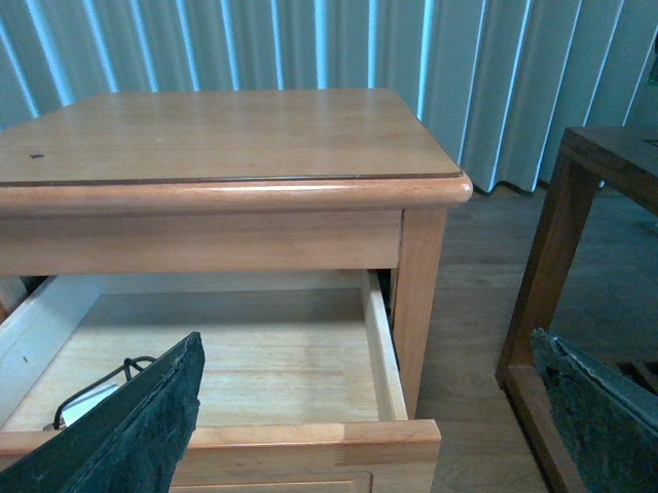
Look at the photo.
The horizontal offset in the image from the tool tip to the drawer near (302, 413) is 3.3 cm left.
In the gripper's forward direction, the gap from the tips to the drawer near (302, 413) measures 17.2 cm.
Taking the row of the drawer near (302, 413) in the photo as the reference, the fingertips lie above it.
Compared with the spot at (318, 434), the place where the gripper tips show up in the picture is higher.
